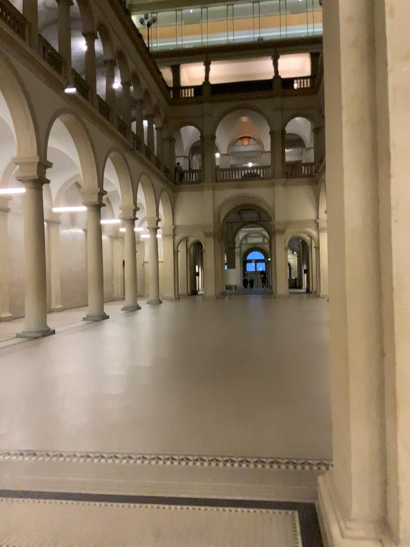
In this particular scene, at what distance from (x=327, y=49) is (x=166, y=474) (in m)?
3.20

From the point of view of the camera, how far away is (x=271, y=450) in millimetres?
3961

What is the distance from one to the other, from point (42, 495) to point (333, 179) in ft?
9.55

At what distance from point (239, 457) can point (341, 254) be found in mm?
2234

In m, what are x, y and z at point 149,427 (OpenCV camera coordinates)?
(-0.55, 1.60, 4.56)

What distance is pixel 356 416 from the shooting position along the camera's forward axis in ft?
7.62

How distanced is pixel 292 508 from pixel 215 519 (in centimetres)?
52

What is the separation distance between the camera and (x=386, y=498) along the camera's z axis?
219 cm

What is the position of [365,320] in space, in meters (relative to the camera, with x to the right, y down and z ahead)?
(0.82, 0.27, 2.32)

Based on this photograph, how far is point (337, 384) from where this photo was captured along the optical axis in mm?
2475

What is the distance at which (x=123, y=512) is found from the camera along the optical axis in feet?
9.82

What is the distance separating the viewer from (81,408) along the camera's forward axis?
16.4 feet

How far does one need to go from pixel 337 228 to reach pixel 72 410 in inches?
148

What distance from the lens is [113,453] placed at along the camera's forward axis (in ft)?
13.1

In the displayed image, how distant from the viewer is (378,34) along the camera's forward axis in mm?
2141

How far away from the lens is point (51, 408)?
4.97 m

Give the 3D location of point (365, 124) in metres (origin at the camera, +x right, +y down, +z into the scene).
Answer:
(0.80, -0.72, 2.27)
